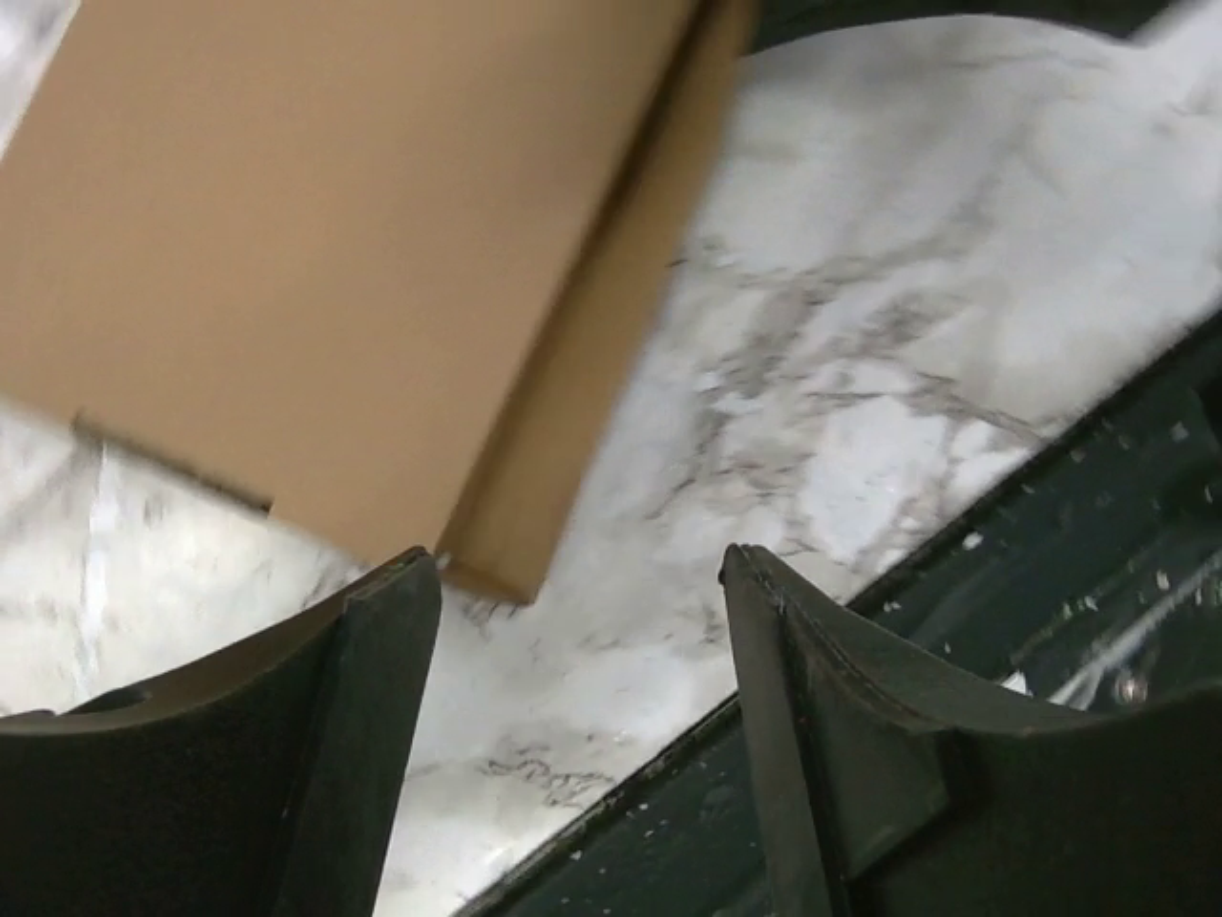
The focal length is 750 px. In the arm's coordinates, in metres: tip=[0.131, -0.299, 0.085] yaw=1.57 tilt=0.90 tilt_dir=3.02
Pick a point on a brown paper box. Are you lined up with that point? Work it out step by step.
Brown paper box: pixel (298, 234)
Going straight down, the gripper lands at: (558, 536)
Error right in the picture ≈ -0.066 m
Error up in the picture ≈ 0.079 m
Picture right, in the arm's axes = (cos(yaw), sin(yaw)) = (cos(1.57), sin(1.57)) = (0.001, 1.000)
Picture up, in the arm's axes = (-sin(yaw), cos(yaw)) = (-1.000, 0.001)
Move = error right × picture right + error up × picture up = -0.066 × (0.001, 1.000) + 0.079 × (-1.000, 0.001) = (-0.079, -0.066) m
New position = tip + move = (0.131, -0.299) + (-0.079, -0.066) = (0.052, -0.365) m
Length of the move = √((-0.079)² + (-0.066)²) = 0.103 m
Lined up (within 0.02 m)? 0.103 ≥ 0.02, so no
